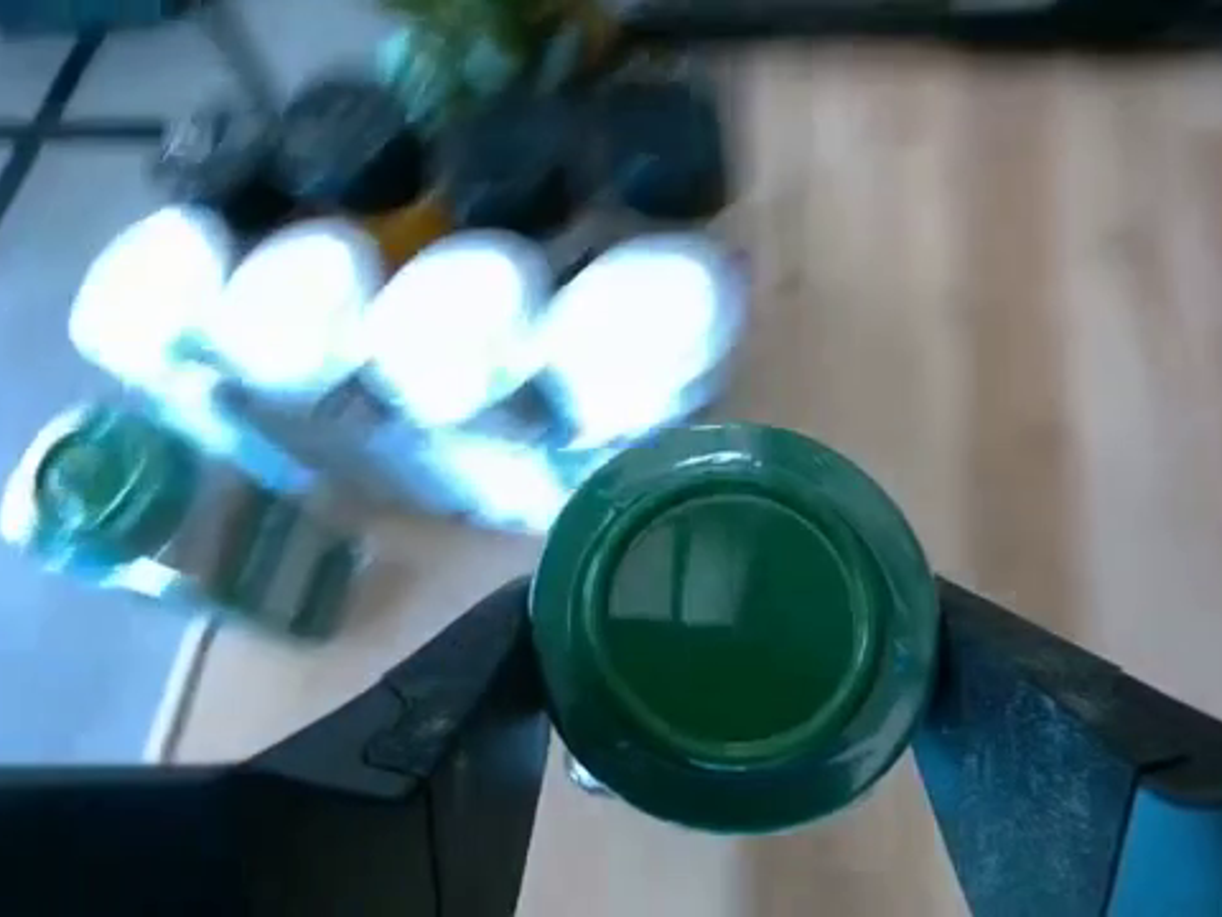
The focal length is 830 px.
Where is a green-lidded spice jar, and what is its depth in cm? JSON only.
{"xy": [131, 510], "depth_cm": 20.1}
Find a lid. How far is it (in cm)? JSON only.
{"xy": [283, 317], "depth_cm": 21.7}
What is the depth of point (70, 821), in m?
0.035
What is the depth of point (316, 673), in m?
0.288
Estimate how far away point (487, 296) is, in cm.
20.9
